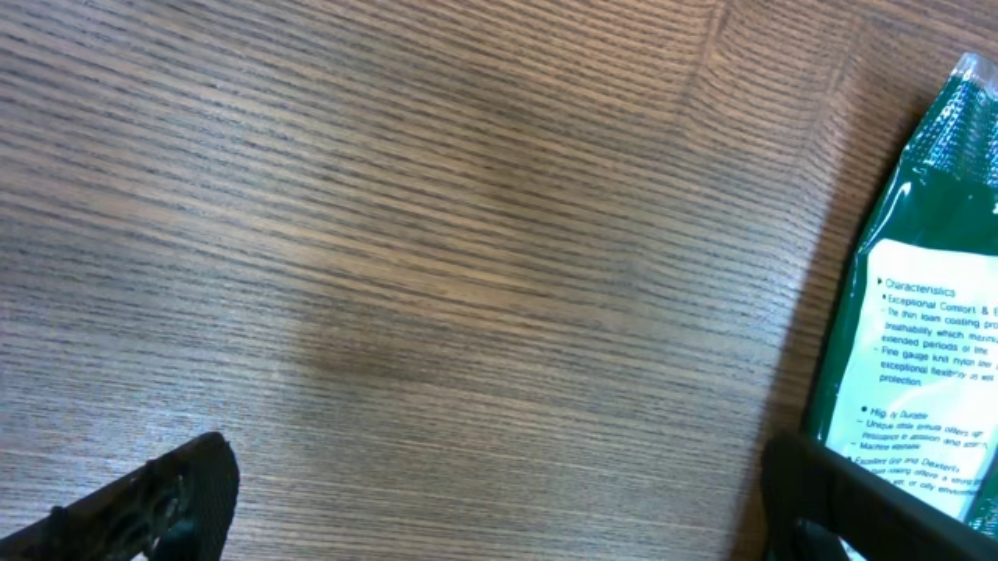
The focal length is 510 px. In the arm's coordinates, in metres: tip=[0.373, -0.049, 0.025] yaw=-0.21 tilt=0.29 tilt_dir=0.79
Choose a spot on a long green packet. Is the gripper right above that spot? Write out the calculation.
Long green packet: at (902, 413)
Spot straight below the gripper: (473, 380)
Offset right in the image ≈ 0.119 m
Offset up in the image ≈ -0.011 m
Image right, in the arm's axes = (cos(yaw), sin(yaw)) = (cos(-0.21), sin(-0.21)) = (0.978, -0.208)
Image up, in the arm's axes = (-sin(yaw), cos(yaw)) = (0.208, 0.978)
Move = offset right * image right + offset up * image up = 0.119 * (0.978, -0.208) + (-0.011) * (0.208, 0.978) = (0.114, -0.036) m
New position = tip + move = (0.373, -0.049) + (0.114, -0.036) = (0.487, -0.085) m
Length of the move = sqrt(0.114^2 + (-0.036)^2) = 0.120 m
Lined up (within 0.02 m)? 0.120 >= 0.02, so no
